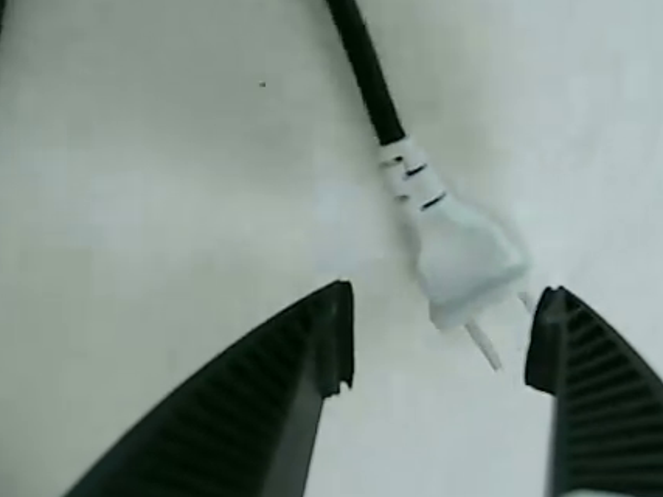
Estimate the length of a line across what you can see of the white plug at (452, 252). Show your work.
Actual span ≈ 2.0 cm
Edges: (417, 264), (507, 235)
Span in pixels = √((507 − 417)² + (264 − 235)²) = 95 px
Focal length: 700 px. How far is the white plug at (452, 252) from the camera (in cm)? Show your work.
Distance = focal length × actual span ÷ span in pixels = 700 × 2.0 ÷ 95 = 14.7 cm
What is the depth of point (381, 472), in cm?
17.5
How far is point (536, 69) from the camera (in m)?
0.13
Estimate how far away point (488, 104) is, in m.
0.14
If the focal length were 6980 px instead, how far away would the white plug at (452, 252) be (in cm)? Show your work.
Distance = focal length × actual span ÷ span in pixels = 6980 × 2.0 ÷ 95 = 146.9 cm
